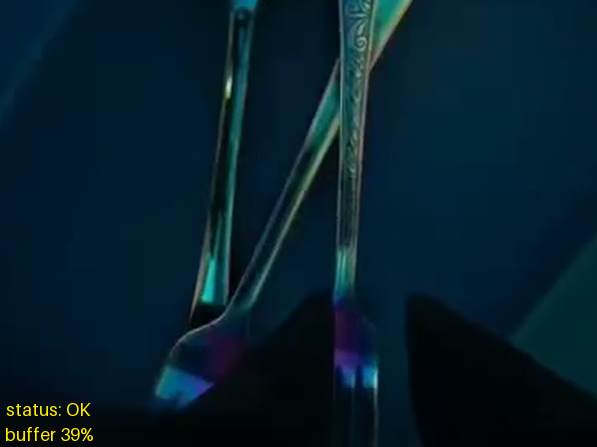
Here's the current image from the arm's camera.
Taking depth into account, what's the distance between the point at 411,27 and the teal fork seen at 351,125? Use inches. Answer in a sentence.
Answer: I get 1.3 inches.
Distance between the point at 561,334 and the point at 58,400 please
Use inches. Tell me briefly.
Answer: Straight line: 6.3 inches.
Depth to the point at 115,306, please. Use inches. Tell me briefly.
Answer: About 6.5 inches.
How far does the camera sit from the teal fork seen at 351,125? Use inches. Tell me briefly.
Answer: Approximately 5.9 inches.
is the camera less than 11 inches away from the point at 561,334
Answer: Yes
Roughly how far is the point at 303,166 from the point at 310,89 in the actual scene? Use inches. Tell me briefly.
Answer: Around 0.9 inches, point to point.
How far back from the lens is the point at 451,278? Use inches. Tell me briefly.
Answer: Somewhere near 6.5 inches.
